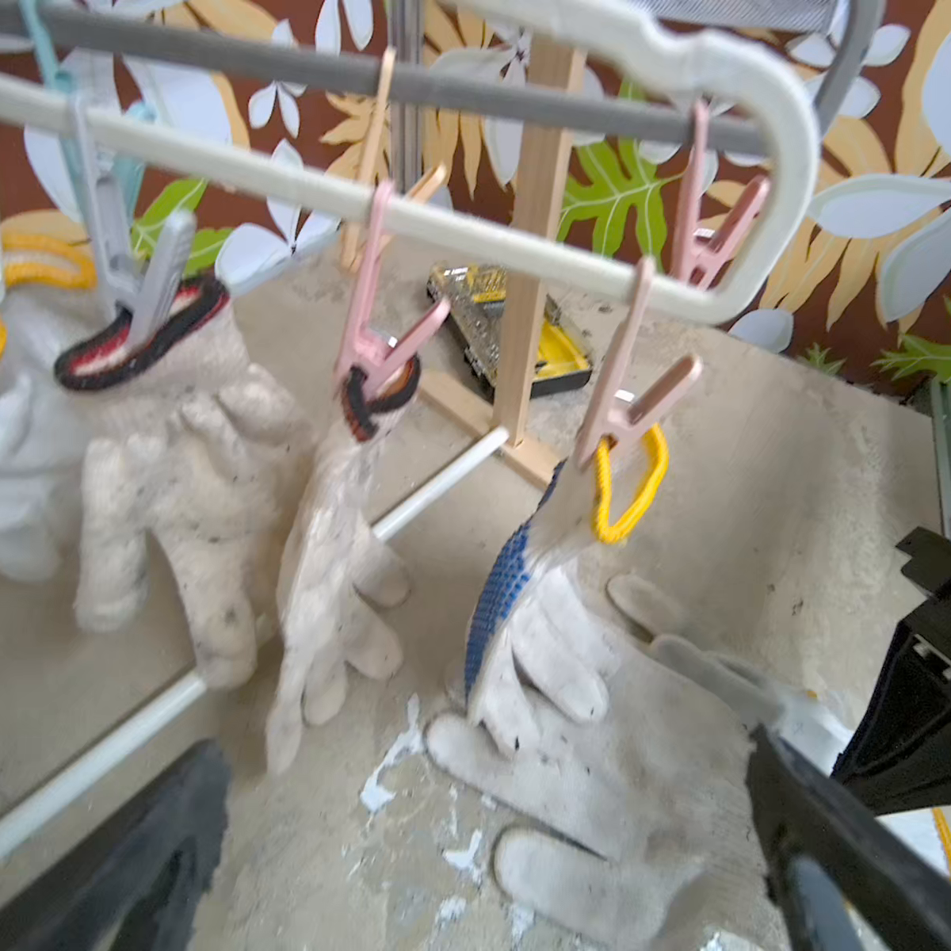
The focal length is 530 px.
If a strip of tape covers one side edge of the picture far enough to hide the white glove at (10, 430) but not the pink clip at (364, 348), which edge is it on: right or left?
left
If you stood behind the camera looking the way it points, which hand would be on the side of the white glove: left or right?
left
